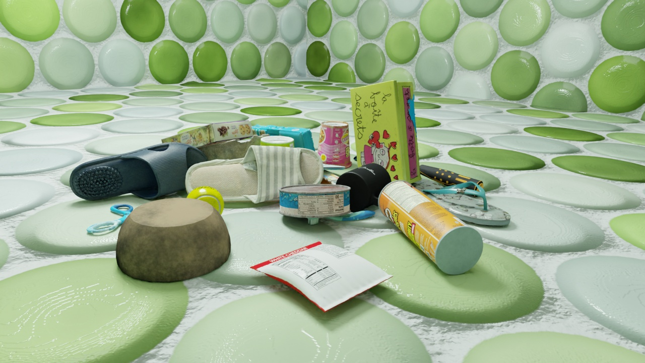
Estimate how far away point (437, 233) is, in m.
0.710
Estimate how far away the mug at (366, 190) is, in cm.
89.6
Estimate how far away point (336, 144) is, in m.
1.137
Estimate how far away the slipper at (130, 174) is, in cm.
90.4
